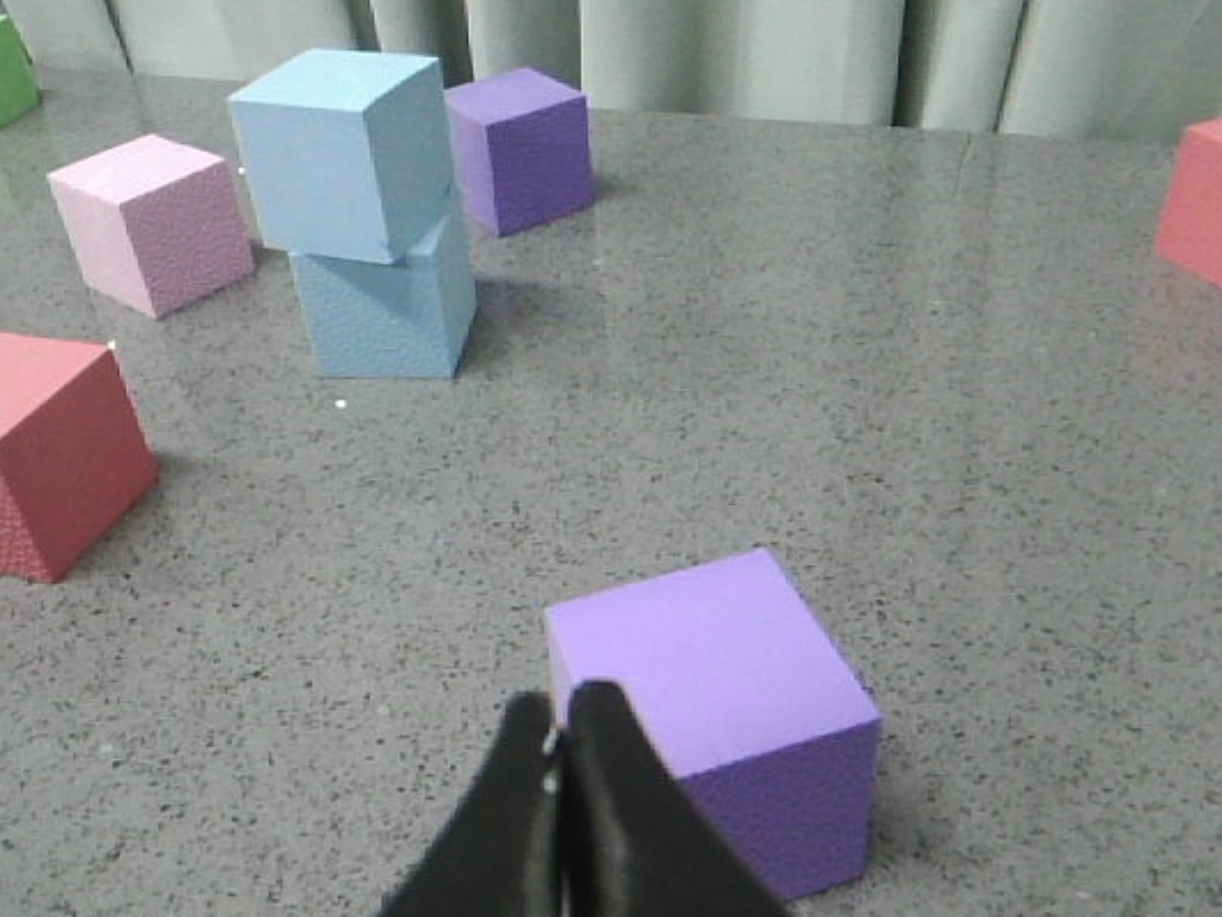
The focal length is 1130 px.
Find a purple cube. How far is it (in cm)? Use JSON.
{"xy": [754, 711], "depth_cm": 25.2}
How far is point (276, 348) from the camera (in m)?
0.51
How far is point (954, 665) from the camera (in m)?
0.34
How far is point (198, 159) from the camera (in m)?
0.54
